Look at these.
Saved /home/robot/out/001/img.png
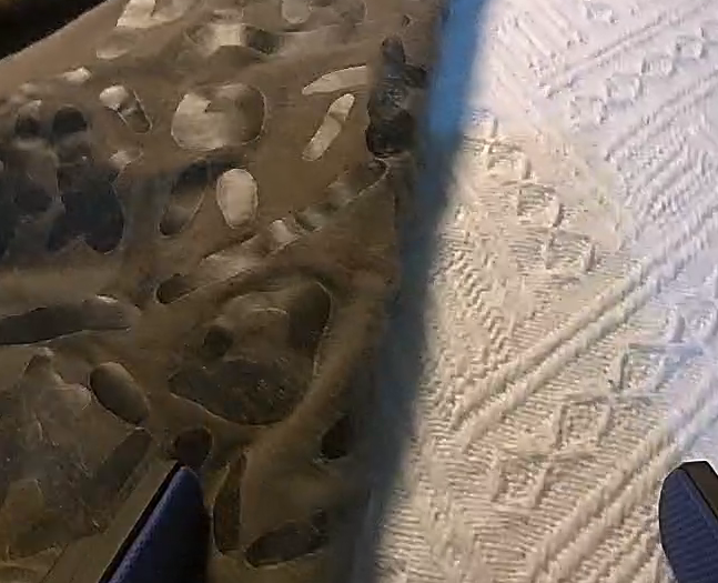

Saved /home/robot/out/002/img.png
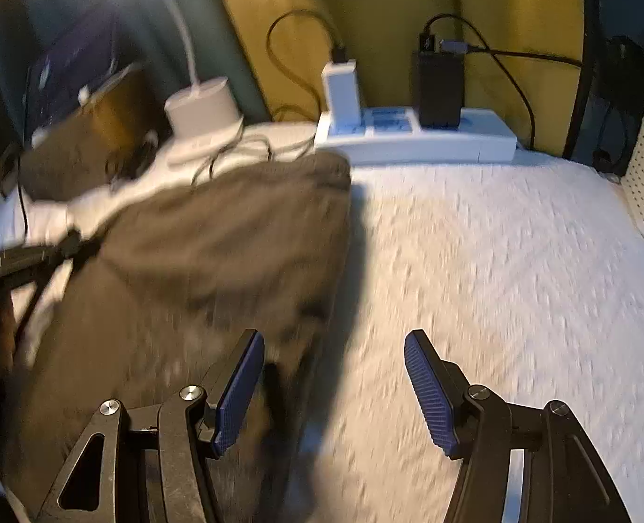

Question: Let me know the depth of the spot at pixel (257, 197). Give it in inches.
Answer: 7.5 inches or so.

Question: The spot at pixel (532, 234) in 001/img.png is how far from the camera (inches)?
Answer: Its depth is about 6.1 inches.

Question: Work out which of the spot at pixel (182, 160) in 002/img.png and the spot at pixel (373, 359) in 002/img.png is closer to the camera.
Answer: Looks like the spot at pixel (373, 359) in 002/img.png.

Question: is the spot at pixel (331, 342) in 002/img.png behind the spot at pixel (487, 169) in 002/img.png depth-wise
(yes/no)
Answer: no

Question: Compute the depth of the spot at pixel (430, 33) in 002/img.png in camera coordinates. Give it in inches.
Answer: The camera is 7.1 inches from the spot at pixel (430, 33) in 002/img.png.

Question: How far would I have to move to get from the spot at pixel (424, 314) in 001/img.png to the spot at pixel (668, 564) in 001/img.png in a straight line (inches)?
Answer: About 2.8 inches, straight-line.

